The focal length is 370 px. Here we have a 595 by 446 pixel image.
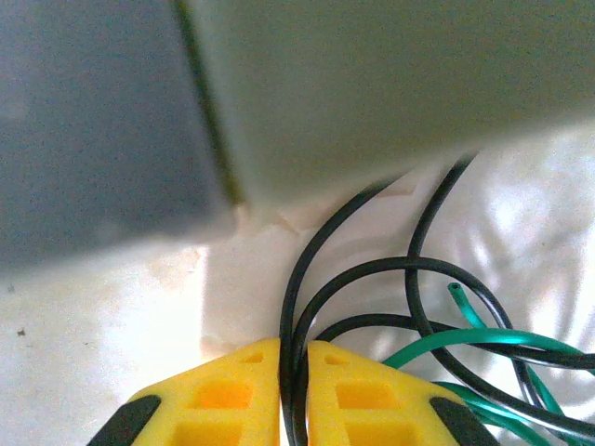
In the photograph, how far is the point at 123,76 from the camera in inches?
3.61

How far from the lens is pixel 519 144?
109 mm

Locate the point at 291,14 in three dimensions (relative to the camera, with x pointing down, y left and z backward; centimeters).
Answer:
(-5.7, 0.0, -9.8)

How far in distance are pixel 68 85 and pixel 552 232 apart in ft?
0.46

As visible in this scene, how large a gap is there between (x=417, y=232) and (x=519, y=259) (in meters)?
0.03

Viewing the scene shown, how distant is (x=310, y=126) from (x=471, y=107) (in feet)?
0.16

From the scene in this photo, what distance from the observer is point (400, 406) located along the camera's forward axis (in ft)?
0.21

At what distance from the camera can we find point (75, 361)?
3.51 inches

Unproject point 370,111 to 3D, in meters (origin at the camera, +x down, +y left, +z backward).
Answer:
(-0.032, -0.022, -0.102)

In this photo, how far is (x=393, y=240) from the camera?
0.10 m

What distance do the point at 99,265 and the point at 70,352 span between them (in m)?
0.02

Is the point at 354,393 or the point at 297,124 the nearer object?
the point at 354,393

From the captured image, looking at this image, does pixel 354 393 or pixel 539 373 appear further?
pixel 539 373

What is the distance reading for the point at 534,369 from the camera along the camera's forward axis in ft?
0.34

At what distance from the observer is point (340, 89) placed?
0.327 ft

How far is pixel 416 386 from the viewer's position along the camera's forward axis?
0.222ft
